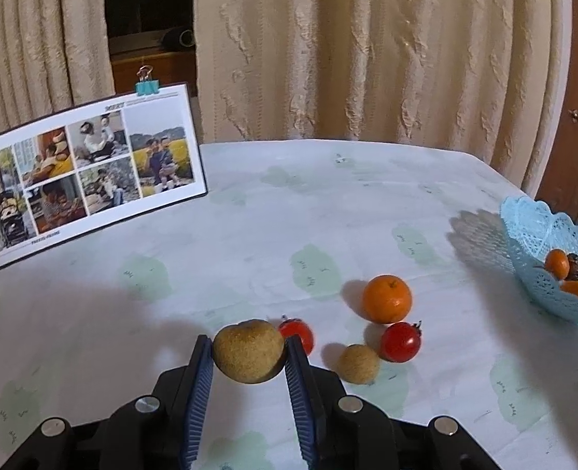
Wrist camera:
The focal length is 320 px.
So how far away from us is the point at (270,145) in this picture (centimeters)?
Roughly 47.5 centimeters.

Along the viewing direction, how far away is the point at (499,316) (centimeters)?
Roughly 25.0 centimeters.

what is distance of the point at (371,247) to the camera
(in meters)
Roughly 0.321 meters.

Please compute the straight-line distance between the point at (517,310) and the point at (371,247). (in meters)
Roughly 0.173 meters.

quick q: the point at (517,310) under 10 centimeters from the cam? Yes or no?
No.

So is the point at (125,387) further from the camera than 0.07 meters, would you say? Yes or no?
Yes.

